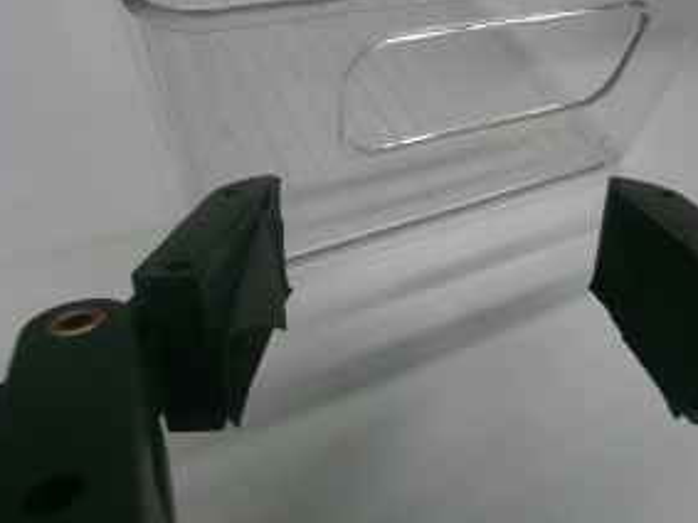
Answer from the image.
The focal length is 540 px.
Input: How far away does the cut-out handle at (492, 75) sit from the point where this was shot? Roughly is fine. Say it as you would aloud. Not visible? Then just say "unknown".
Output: nine inches
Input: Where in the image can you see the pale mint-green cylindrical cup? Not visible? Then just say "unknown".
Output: unknown
